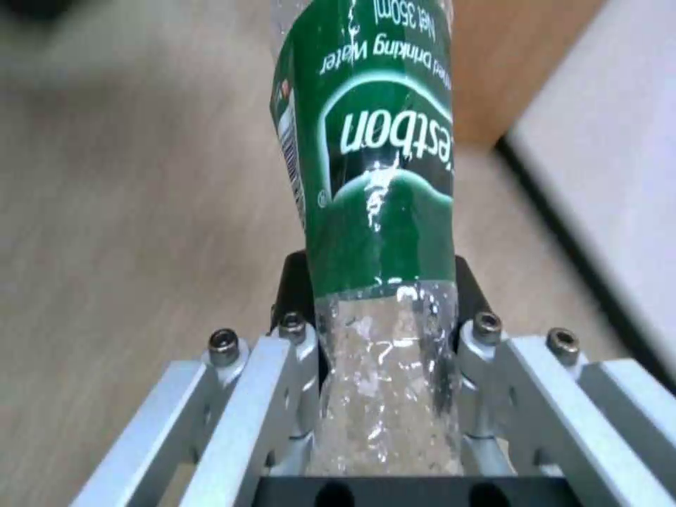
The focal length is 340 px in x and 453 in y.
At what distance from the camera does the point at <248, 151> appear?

approx. 15.6 in

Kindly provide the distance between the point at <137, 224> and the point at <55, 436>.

approx. 5.2 in

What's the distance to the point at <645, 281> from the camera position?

approx. 22.7 in

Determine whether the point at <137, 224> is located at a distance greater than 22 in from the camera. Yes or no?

no

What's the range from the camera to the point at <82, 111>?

approx. 12.5 in

